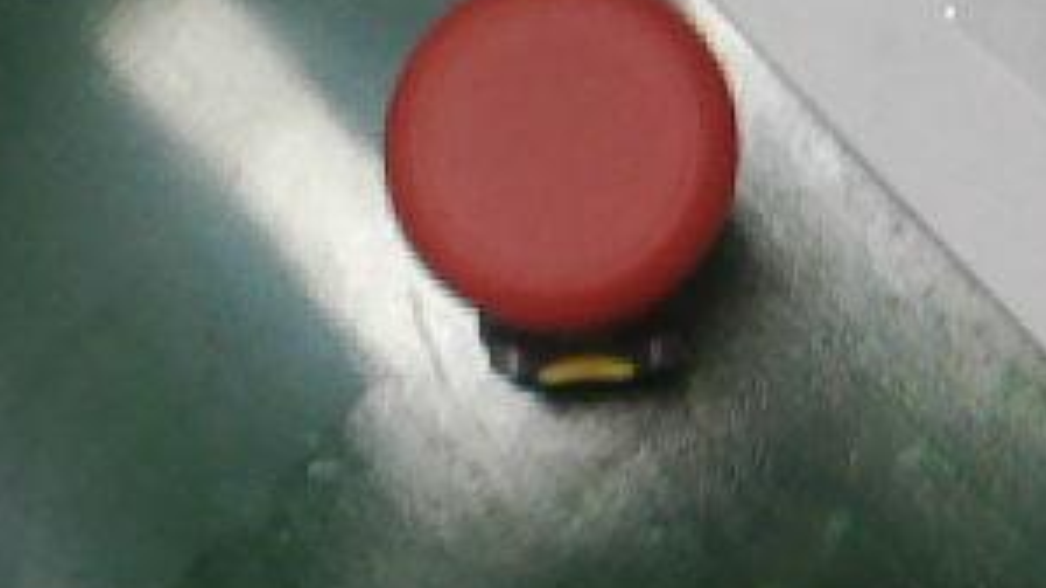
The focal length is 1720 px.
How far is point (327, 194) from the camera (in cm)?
25.5
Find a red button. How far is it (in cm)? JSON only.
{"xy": [564, 124], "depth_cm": 19.6}
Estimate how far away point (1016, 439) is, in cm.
24.3
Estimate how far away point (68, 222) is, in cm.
25.7
